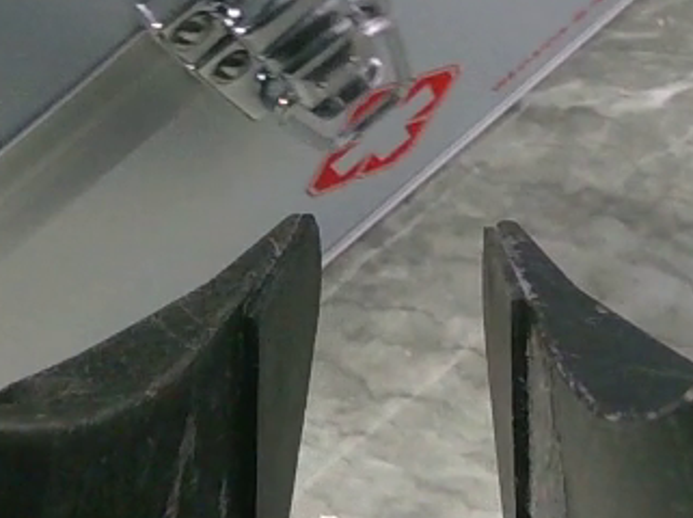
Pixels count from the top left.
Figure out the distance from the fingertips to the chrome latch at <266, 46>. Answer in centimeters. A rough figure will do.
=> 5 centimeters
